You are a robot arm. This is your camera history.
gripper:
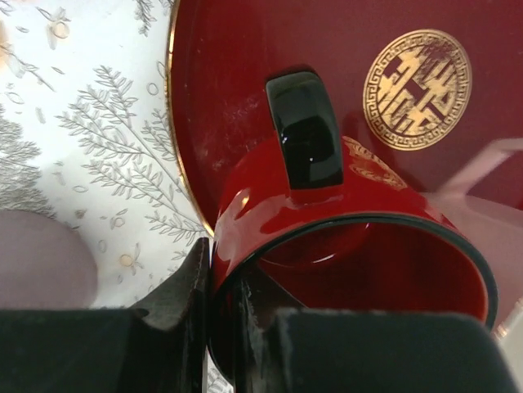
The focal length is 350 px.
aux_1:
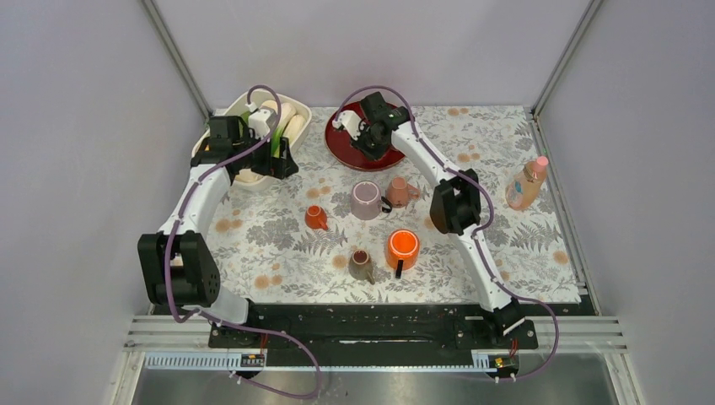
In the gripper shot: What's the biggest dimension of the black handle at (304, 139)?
1.4 inches.
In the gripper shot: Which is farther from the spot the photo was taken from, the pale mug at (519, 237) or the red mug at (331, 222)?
The pale mug.
